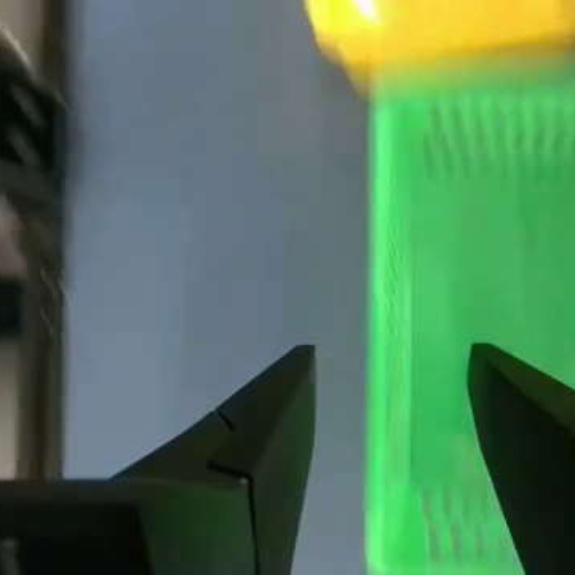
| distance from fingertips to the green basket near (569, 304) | 11.8 centimeters. |
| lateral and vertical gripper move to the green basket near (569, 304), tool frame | Right by 7.2 centimeters / down by 2.2 centimeters. |
